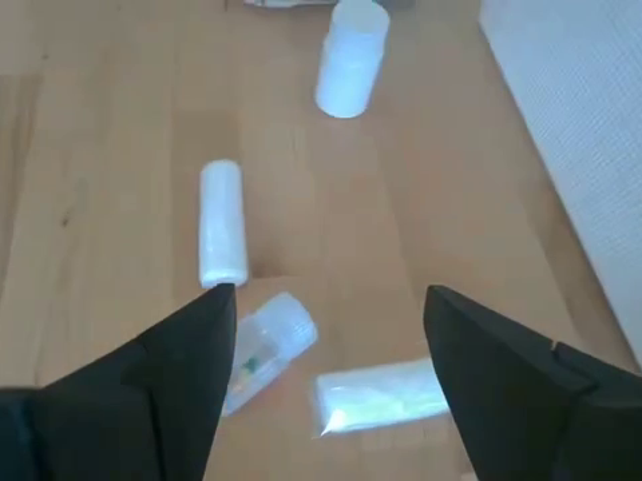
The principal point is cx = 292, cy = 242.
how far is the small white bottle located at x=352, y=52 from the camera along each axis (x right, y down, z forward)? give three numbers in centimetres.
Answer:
(3.8, -11.6, 26.7)
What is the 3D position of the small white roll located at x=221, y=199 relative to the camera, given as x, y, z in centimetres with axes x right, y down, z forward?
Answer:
(-4.0, -2.4, 25.3)
